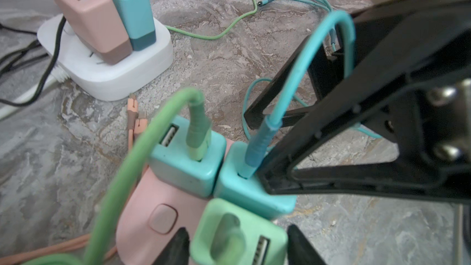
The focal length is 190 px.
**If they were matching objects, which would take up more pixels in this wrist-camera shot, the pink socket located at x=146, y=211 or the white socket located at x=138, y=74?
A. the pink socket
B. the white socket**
A

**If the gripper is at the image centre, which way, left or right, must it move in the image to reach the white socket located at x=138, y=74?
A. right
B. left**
B

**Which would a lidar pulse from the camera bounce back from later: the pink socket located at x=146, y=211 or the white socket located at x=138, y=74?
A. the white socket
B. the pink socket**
A

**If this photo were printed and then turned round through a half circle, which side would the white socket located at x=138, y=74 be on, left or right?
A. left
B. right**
B

